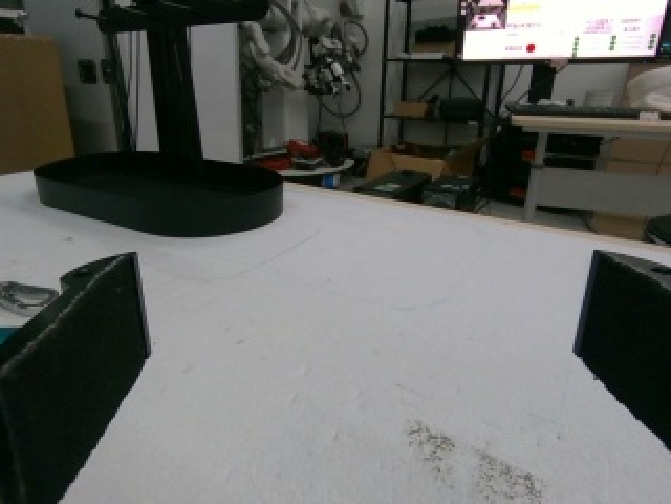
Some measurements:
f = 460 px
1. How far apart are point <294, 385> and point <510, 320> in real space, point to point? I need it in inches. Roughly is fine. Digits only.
5
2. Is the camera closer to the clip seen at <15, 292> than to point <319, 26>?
Yep.
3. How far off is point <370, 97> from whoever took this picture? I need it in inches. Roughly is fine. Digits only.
127
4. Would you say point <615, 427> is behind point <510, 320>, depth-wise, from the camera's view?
Nope.
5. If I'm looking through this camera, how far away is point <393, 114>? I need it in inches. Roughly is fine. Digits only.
117
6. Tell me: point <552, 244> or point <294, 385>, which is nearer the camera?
point <294, 385>
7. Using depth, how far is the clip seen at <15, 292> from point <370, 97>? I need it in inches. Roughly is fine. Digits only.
125
